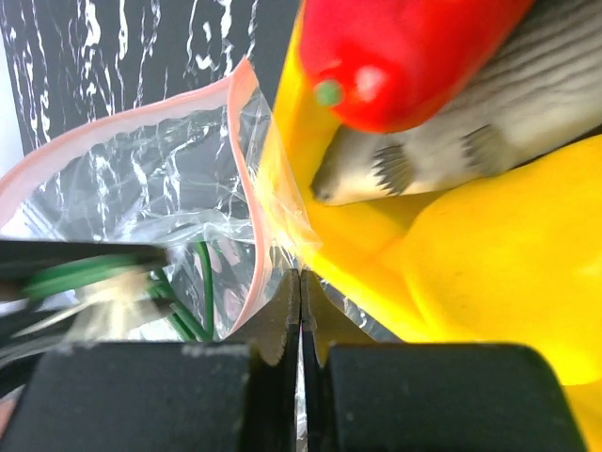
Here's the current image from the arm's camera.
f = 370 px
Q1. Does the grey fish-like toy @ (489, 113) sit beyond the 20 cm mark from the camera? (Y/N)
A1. N

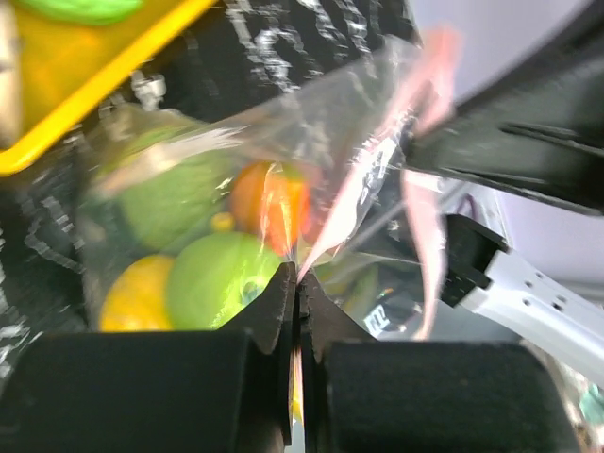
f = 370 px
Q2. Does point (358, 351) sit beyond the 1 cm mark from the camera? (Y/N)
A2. Y

